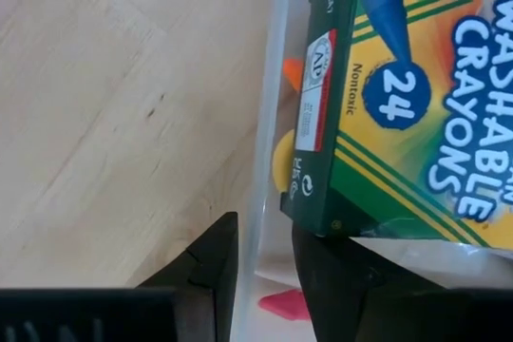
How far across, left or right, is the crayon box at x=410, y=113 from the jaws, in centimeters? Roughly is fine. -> right 3 centimeters
